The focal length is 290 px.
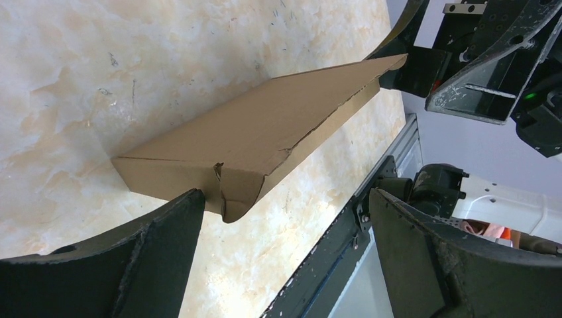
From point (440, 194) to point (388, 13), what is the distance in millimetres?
416

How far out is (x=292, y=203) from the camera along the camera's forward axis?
1.262 ft

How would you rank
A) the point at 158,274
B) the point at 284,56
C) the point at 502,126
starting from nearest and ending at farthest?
the point at 158,274 < the point at 284,56 < the point at 502,126

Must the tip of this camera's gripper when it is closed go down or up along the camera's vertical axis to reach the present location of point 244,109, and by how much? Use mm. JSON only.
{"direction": "up", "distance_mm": 59}

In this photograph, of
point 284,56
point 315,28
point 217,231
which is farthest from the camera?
point 315,28

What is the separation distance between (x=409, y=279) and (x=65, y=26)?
0.253 metres

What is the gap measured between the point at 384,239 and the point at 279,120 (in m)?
0.091

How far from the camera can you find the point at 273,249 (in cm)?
35.8

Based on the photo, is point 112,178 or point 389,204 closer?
point 389,204

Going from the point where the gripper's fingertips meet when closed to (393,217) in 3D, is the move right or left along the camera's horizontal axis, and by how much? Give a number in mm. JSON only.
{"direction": "right", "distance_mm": 44}

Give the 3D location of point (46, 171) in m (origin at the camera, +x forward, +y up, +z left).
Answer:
(0.187, -0.008, 0.158)

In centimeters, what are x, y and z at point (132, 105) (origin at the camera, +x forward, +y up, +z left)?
(22.7, 4.3, 12.2)

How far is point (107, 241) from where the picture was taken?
0.081 meters

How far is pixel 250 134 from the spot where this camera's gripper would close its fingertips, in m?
0.042

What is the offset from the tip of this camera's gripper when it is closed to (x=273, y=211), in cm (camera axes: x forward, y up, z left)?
(20.8, -4.5, 1.5)

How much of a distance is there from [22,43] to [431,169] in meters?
0.538

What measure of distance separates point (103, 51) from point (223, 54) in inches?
4.45

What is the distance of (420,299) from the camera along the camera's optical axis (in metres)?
0.091

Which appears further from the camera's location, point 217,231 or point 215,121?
point 217,231

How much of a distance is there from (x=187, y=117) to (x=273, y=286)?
0.233 m

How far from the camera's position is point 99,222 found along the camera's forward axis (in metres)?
0.211

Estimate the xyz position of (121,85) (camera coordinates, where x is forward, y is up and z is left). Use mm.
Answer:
(221, 57, 128)

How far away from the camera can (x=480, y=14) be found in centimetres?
26.4

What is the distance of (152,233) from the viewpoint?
0.304 ft

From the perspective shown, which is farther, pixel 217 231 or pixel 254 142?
pixel 217 231

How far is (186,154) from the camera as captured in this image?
0.544 ft

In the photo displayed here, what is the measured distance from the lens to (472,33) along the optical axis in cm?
27.6
